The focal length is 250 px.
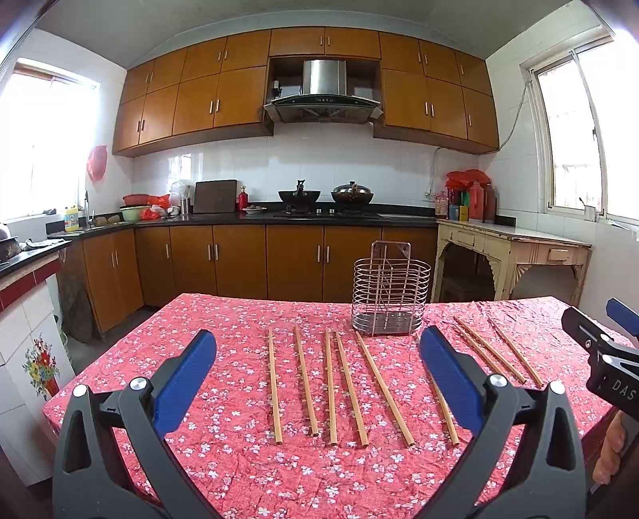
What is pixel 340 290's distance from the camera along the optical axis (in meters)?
1.66

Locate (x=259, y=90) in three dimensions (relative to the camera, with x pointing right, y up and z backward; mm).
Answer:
(-453, 1290, -1520)

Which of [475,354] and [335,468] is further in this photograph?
[475,354]

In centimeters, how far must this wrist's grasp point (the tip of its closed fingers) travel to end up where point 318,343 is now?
31.1

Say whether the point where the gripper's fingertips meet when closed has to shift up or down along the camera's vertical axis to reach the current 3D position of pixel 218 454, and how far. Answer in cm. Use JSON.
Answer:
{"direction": "down", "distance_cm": 16.5}

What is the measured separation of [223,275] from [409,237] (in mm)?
1299

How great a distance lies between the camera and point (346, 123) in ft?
6.30

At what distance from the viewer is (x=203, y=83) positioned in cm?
148.5

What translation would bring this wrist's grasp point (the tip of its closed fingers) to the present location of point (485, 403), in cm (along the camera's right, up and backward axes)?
(5.4, -1.2, 7.4)

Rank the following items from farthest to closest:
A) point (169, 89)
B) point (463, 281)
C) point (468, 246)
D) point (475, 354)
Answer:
point (169, 89) > point (463, 281) > point (468, 246) > point (475, 354)

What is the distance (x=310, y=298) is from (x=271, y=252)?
409 mm

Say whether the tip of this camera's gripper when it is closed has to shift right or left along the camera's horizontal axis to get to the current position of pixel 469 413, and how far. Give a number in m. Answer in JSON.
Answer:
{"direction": "right", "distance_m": 0.051}

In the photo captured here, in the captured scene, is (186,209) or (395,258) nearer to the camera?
(395,258)

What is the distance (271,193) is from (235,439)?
2.03 m

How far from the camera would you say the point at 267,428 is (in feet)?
0.74

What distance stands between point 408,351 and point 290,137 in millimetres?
2026

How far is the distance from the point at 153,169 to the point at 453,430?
2.82 meters

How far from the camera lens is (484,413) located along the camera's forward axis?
0.05m

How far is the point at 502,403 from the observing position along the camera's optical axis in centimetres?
5.0

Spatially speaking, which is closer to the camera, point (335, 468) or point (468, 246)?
point (335, 468)

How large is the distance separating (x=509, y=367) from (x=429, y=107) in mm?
1925

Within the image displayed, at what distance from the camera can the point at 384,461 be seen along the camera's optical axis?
18.2 cm

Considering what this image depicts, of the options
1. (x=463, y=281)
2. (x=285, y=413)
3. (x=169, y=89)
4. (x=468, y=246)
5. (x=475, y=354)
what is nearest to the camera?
(x=285, y=413)

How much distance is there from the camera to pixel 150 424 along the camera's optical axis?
4.6 cm

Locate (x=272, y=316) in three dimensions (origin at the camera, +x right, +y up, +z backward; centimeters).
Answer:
(-9.9, -12.1, -50.9)

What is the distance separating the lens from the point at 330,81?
61.22 inches

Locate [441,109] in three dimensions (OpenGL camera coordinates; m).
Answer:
(0.978, 1.201, -1.528)
